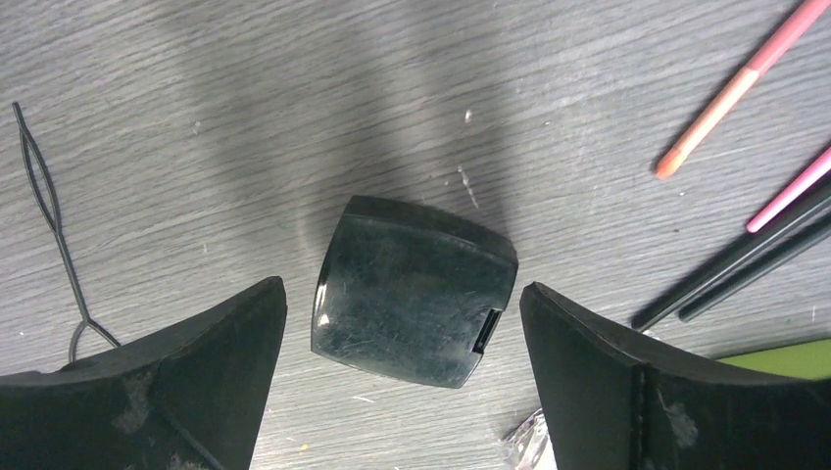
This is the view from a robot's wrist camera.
If a push sent the red pencil at (765, 59) sliding toward the black compact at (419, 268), which direction would it head from the camera's viewpoint, right or left?
(A) left
(B) right

(A)

If a detector's box for the black compact landed squarely on the pink pencil at (820, 165), is the box displaced to the left or right of where it belongs?
(A) left
(B) right

(B)

A puck slides from the pink pencil at (820, 165) horizontally toward the right border of the image. Will it go over the image's central vertical line?
(A) yes
(B) no

(B)

With y pointing up, when moving the mouse from the red pencil at (765, 59) to the black compact, is the vertical offset negative or positive?
(A) negative
(B) positive

(A)

